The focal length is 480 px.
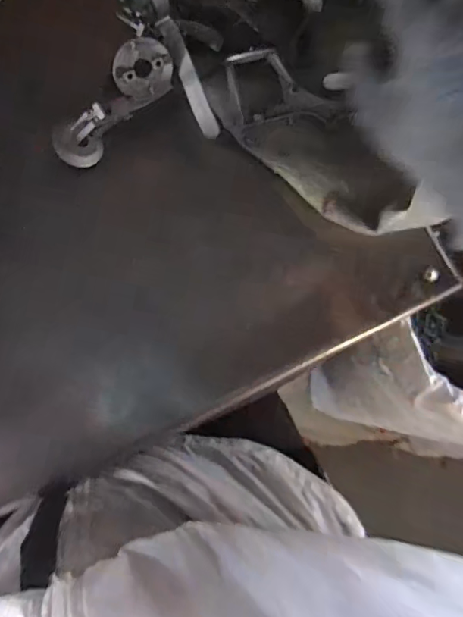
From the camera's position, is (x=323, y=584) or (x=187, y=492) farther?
(x=187, y=492)

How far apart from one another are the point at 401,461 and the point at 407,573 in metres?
1.118

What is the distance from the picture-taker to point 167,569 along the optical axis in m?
0.258

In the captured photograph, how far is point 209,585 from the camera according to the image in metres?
0.249

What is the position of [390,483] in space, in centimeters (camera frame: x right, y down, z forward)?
(35.6, 38.7, 130.0)

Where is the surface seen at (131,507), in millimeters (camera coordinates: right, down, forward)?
(-71, 130, 351)

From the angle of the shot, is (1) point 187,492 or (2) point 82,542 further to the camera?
(1) point 187,492

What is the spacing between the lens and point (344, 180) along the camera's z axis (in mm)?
382

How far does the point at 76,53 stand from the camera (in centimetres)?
46.8

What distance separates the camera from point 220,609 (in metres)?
0.240

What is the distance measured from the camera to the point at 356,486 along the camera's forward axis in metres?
1.338

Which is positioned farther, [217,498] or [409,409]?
[409,409]

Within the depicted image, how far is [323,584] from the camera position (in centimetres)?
23.7

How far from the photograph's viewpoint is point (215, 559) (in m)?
0.261

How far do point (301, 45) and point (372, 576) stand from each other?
38.2cm

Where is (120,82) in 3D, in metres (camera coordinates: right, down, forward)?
(-0.081, -0.167, 0.319)

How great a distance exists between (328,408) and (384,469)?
1.896 ft

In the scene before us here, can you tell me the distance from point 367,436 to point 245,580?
28.48 inches

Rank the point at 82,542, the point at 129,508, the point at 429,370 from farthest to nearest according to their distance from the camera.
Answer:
1. the point at 429,370
2. the point at 129,508
3. the point at 82,542

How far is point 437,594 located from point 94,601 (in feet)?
0.446

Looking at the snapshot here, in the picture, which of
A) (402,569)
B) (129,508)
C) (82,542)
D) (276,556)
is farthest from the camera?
(129,508)

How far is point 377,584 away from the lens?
0.751 feet

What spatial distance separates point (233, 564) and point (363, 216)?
249 mm
